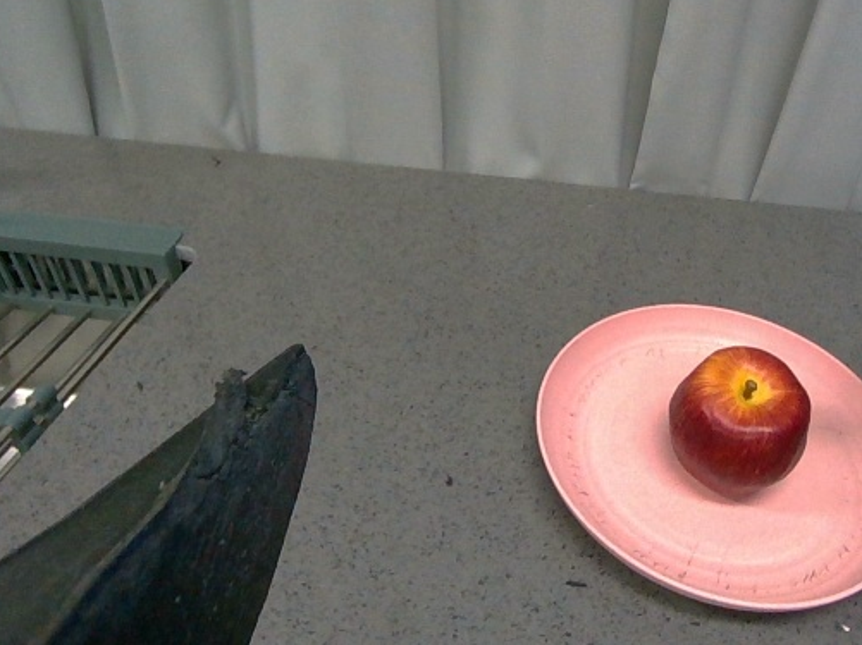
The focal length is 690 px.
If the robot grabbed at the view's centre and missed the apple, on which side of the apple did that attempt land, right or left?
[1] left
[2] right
1
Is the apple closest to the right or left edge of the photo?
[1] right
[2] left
1
